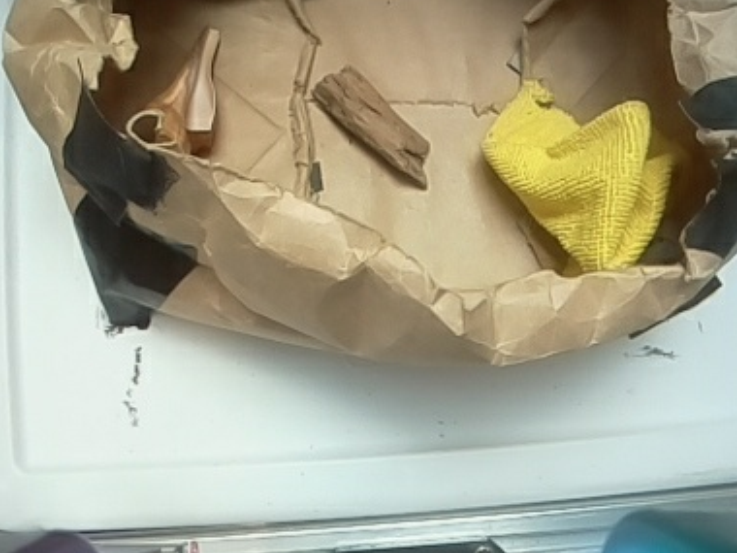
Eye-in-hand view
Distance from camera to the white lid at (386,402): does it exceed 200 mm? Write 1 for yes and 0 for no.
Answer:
1
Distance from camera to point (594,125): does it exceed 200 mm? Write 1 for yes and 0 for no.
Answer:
1
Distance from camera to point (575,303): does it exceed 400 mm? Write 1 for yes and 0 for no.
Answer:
0
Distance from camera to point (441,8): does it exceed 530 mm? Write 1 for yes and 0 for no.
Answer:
0
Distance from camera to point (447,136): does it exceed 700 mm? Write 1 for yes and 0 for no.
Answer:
0
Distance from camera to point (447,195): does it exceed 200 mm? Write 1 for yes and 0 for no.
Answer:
1
